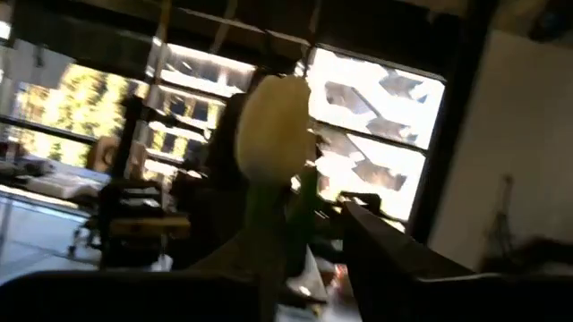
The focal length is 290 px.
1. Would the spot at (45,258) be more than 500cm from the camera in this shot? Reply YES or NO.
NO.
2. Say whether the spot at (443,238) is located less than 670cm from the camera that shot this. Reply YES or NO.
YES.
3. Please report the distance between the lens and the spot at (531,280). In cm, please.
The spot at (531,280) sits about 3.4cm away.
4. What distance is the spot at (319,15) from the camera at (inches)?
It's roughly 129.5in from the lens.
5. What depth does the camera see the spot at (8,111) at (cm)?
The camera is 322.2cm from the spot at (8,111).
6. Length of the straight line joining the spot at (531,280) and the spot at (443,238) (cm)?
374.9cm
